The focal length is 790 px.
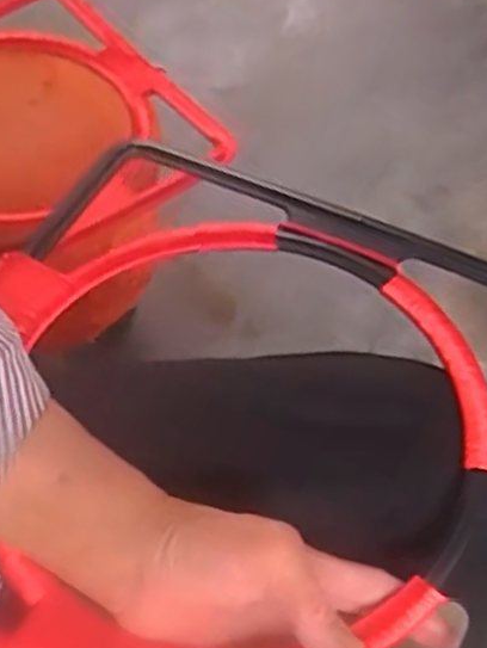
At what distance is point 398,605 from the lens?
1.172ft

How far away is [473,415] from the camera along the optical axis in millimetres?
415

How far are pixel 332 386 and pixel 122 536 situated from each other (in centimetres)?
14.1

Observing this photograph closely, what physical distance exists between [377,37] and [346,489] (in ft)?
4.079

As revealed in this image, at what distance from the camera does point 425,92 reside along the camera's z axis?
1438 millimetres

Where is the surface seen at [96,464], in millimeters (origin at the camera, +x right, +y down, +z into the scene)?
(-67, 65, 355)

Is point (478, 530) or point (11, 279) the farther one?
point (11, 279)

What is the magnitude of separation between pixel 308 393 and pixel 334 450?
1.46 inches

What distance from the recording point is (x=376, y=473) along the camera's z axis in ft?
1.261

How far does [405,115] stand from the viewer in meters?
1.448

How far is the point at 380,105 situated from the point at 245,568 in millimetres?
1249

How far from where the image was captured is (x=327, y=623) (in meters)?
0.316

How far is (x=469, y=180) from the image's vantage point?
136.3 cm

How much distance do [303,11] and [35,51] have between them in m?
0.761

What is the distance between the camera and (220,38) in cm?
150.1

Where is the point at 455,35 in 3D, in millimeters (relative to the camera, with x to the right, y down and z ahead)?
(361, -469, 1492)

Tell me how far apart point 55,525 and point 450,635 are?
20.0cm

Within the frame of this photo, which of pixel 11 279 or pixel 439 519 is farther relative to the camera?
pixel 11 279

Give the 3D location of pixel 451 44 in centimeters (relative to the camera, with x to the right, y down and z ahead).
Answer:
(35.3, -45.1, 148.0)

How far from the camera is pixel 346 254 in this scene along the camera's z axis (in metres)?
0.481
